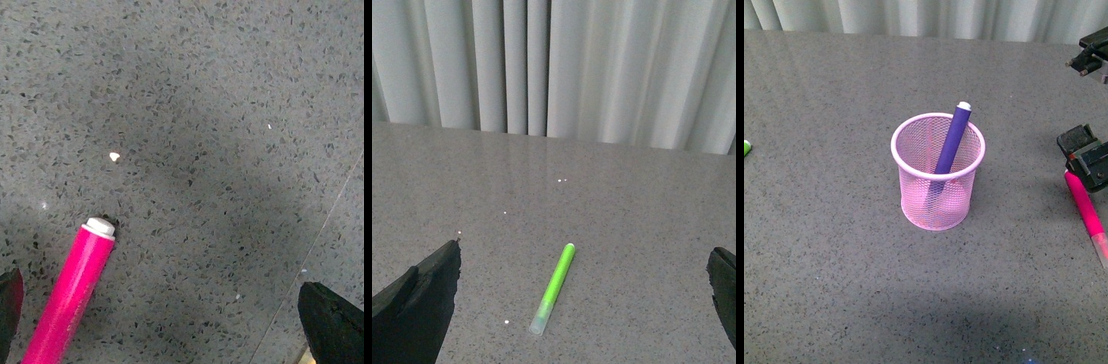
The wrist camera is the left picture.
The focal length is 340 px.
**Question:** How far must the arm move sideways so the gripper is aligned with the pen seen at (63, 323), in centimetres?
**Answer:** 3.5 cm to the left

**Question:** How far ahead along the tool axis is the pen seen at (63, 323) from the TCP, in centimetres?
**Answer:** Roughly 1.6 cm

